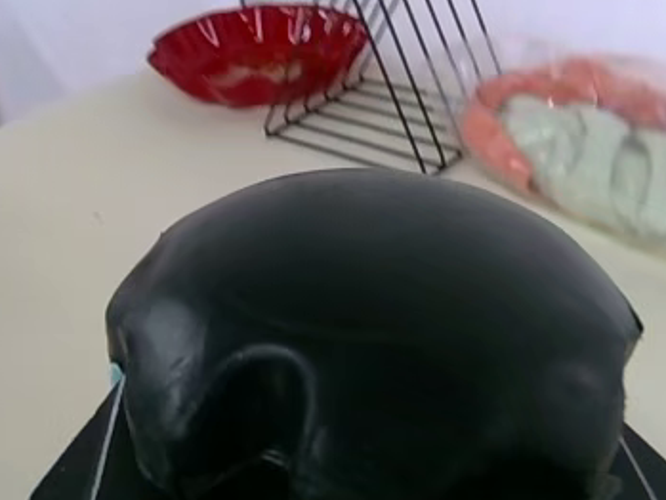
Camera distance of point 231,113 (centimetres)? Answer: It's roughly 73.8 cm from the lens.
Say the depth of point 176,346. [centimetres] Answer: I'd estimate 6.0 cm.
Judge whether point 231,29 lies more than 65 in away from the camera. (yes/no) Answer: No
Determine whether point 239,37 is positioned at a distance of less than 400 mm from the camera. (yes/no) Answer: No
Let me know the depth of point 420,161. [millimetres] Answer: 633 mm or so.
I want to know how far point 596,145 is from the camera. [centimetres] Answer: Estimated at 55.5 cm.
